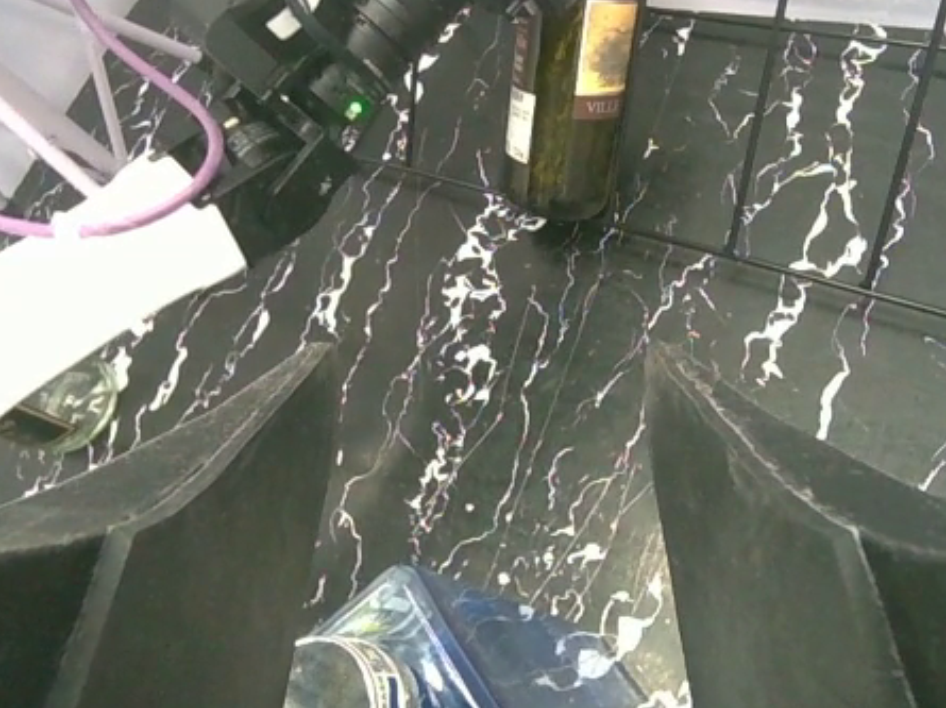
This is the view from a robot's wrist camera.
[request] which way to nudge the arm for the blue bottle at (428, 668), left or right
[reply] Left!
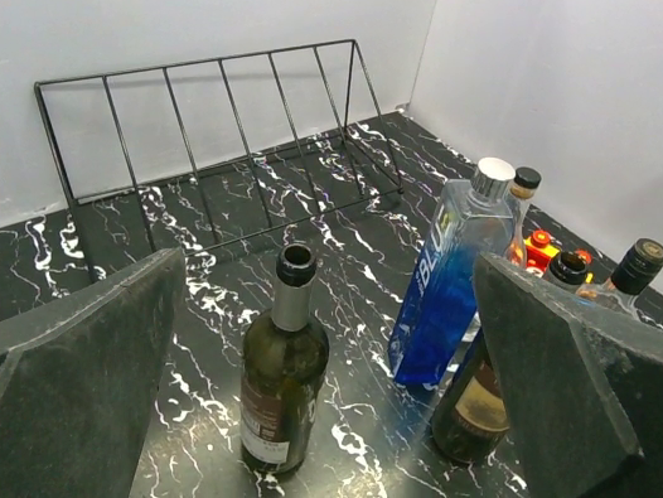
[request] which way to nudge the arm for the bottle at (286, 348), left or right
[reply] Left!
